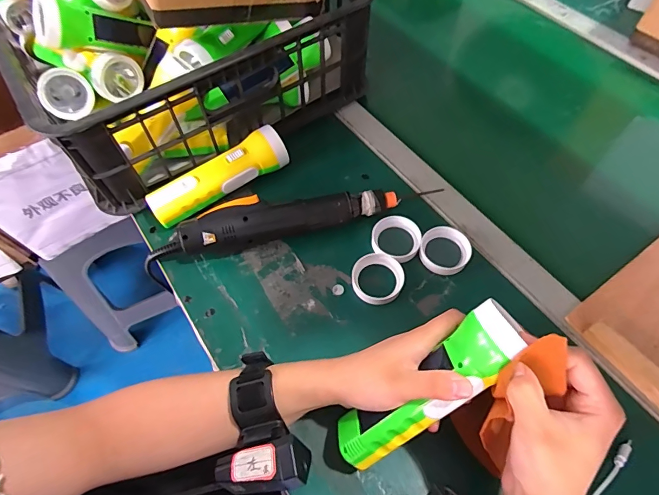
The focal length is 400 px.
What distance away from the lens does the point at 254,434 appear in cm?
32.1

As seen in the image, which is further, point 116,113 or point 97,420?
point 116,113

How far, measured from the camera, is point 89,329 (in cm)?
123.3

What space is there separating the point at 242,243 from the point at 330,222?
0.335 feet

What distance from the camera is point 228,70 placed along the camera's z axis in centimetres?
42.1

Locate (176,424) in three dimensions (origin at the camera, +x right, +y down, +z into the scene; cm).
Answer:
(-12.4, 14.3, 32.3)

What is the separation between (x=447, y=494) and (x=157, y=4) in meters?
0.50

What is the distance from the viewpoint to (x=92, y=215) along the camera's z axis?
728 millimetres

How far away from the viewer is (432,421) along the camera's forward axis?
0.30 m

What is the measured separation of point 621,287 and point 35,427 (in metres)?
0.54

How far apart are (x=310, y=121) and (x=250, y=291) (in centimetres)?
26.9

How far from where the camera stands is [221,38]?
0.49 metres

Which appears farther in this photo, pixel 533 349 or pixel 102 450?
pixel 102 450

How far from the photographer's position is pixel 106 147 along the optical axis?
40.8 centimetres

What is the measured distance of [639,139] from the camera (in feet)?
2.25

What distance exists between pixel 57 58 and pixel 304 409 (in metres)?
0.51

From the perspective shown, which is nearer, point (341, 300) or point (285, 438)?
point (285, 438)

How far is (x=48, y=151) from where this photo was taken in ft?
1.95

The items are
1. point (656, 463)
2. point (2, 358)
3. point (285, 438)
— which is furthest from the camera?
point (2, 358)

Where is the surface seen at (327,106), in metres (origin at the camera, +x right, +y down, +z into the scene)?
(-0.003, -0.200, 0.571)

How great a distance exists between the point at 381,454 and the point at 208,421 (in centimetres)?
14.1

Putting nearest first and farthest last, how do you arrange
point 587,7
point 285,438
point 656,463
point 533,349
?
point 533,349, point 285,438, point 656,463, point 587,7

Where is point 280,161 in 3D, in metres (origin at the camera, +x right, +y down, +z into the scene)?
(-0.061, -0.108, 0.499)
